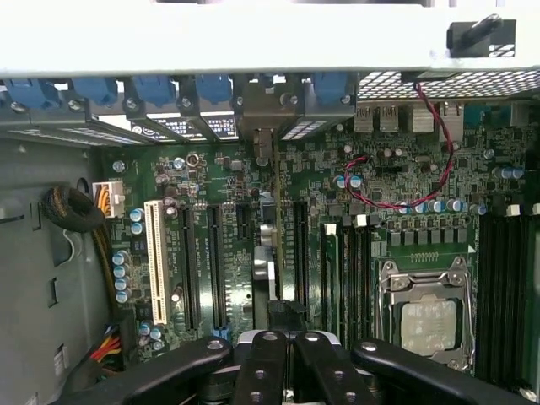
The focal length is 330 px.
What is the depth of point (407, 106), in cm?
21.6
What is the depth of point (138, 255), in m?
0.23
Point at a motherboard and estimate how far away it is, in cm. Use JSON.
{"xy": [216, 214], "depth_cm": 23.6}
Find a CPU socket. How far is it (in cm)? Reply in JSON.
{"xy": [423, 310], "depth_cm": 24.9}
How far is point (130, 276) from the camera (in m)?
0.24
